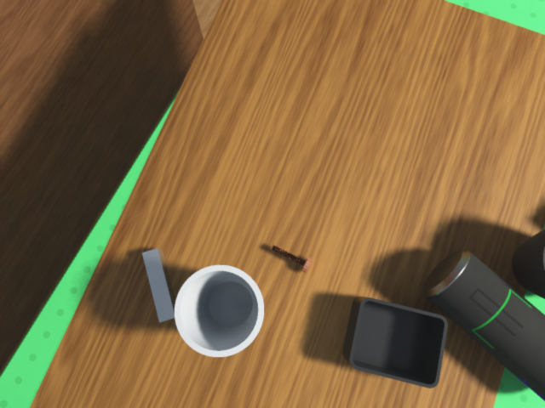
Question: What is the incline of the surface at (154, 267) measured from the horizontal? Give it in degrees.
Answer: roughly 0 deg

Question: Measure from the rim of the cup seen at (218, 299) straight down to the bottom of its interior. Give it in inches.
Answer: roughly 3.2 inches

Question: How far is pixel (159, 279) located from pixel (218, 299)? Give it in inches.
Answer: roughly 2.1 inches

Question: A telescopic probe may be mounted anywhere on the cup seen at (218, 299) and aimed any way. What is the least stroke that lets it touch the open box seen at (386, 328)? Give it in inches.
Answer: roughly 3.1 inches

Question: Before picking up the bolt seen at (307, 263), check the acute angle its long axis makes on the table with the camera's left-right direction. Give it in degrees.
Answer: roughly 27 deg

